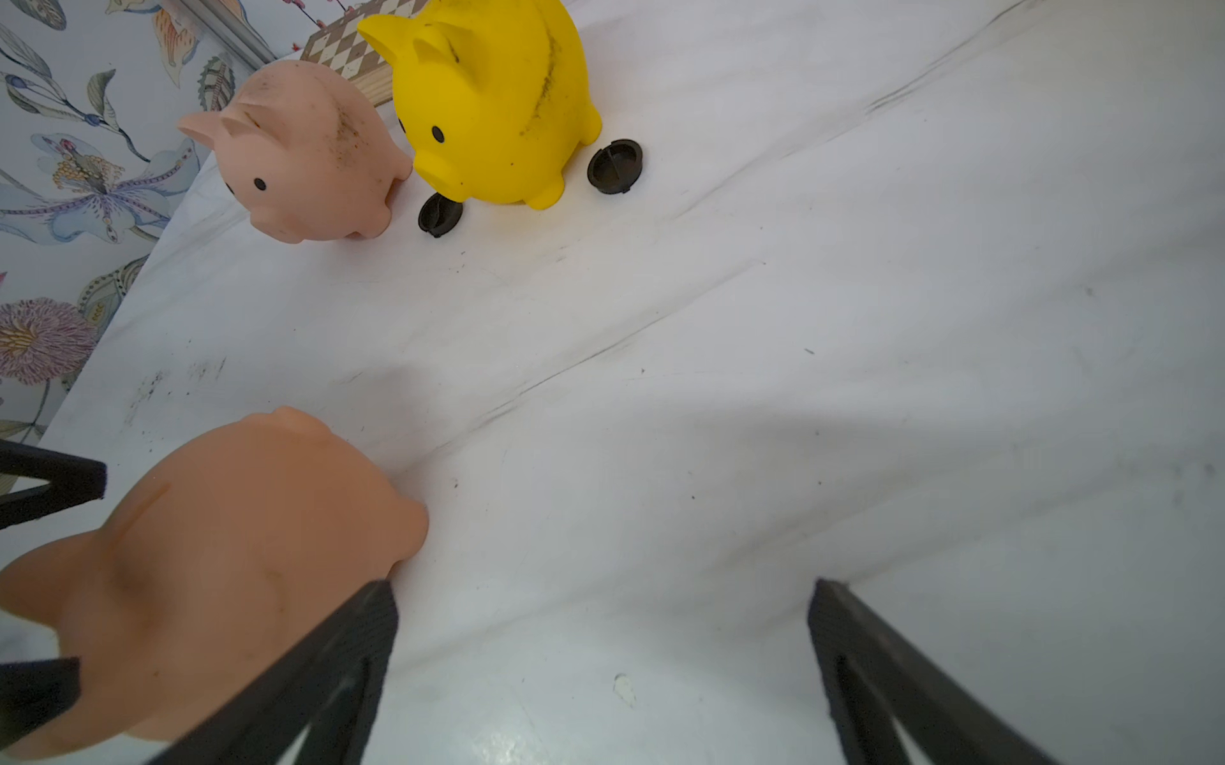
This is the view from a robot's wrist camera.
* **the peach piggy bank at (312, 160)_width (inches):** 4.2
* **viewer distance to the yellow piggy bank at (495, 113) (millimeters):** 208
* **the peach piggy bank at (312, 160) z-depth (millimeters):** 271
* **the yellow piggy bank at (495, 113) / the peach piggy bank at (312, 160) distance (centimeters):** 14.6
